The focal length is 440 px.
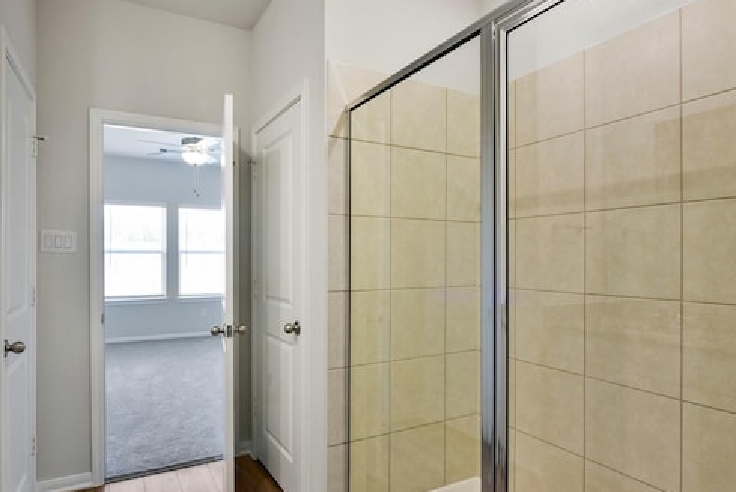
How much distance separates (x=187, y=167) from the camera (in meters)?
6.48

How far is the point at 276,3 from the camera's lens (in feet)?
7.91

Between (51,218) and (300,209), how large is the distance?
1.36m

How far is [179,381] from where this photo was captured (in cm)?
431

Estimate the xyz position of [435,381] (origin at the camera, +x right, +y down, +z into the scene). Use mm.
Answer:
(272, 562, 1832)

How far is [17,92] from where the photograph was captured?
1749 mm

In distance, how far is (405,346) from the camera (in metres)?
1.91

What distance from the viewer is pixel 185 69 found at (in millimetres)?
2580

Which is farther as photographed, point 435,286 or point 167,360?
point 167,360

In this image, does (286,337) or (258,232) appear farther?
(258,232)

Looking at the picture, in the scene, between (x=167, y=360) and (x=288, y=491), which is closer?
(x=288, y=491)

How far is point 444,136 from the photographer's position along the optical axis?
179 cm

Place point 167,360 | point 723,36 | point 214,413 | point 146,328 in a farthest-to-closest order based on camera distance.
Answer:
point 146,328 → point 167,360 → point 214,413 → point 723,36

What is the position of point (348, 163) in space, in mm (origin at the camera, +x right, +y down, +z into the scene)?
(-97, -373, 1982)

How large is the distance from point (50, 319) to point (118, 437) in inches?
47.5

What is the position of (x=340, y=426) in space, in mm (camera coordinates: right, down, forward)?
(-127, 802, 1917)

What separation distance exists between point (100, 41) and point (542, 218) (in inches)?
97.7

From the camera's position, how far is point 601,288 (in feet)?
5.55

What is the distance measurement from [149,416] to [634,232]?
3456mm

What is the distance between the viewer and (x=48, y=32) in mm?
2202

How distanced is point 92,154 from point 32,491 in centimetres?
175

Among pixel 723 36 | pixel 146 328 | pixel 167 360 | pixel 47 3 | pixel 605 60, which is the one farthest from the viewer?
pixel 146 328

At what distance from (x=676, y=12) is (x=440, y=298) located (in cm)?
120
